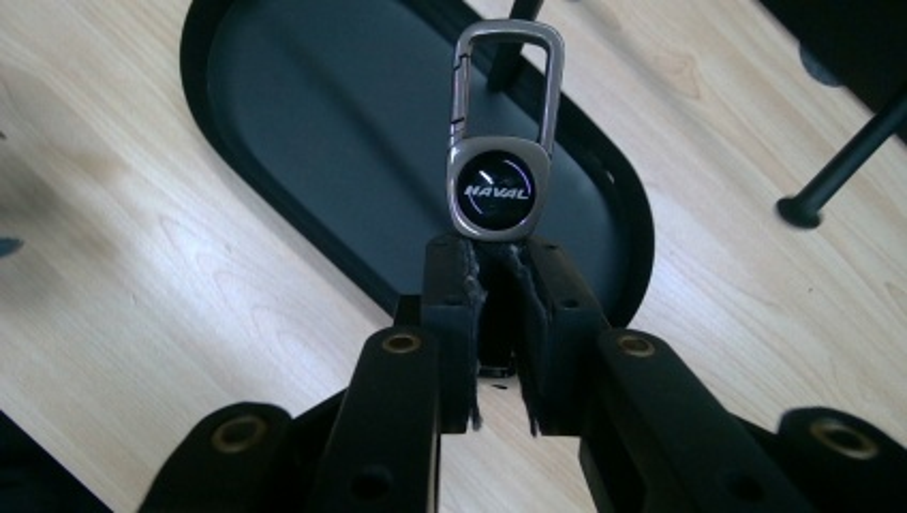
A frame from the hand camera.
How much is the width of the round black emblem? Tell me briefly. In reality, the round black emblem is 1.6 cm wide.
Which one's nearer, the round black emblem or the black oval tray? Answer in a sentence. Of the round black emblem and the black oval tray, the camera is closer to the round black emblem.
